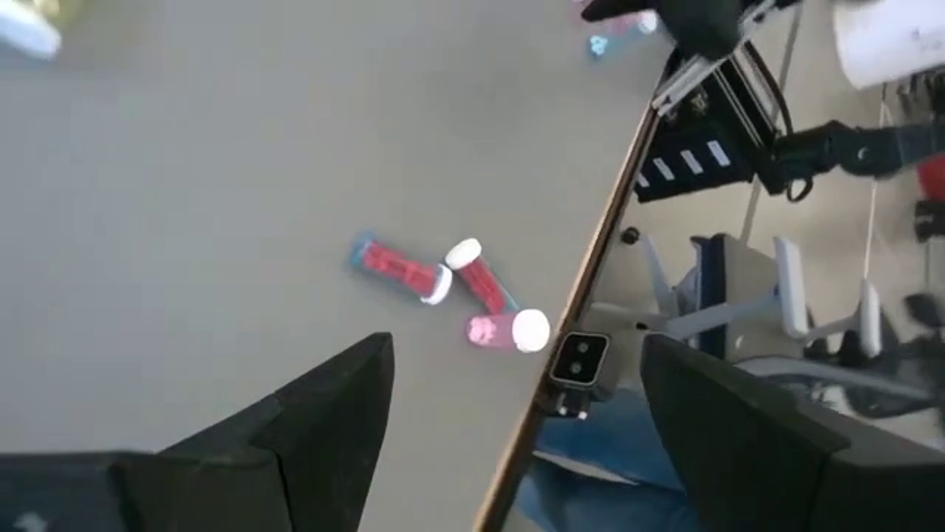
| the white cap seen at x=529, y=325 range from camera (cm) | 30 |
